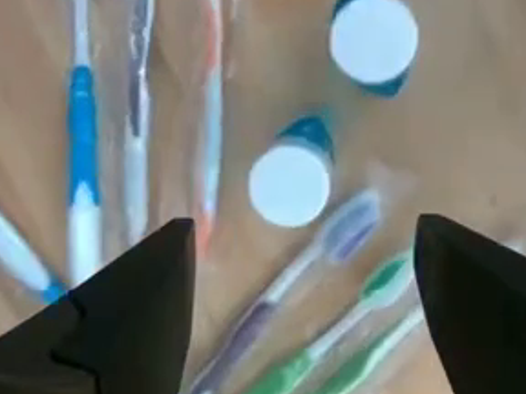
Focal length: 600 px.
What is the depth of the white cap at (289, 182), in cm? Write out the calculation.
Real size ≈ 2.3 cm
Endpoints: (289, 143), (289, 227)
Size in the image = 227 - 143 = 84 px
Depth = focal length × real size / size in the image = 600 × 2.3 / 84 = 16.4 cm
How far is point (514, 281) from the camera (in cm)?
7.7
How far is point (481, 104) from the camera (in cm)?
23.9
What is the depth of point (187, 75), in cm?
25.0
